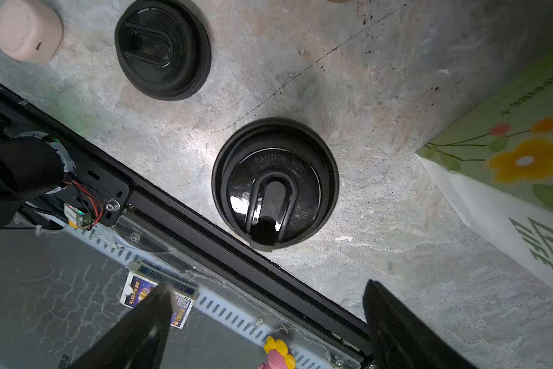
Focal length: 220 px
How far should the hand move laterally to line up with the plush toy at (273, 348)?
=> Right: 0.9 cm.
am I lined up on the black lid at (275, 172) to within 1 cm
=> No.
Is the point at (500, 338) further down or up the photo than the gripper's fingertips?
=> Down.
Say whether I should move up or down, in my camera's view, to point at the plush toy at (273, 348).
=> Down.
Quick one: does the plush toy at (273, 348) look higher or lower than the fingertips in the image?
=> Lower.
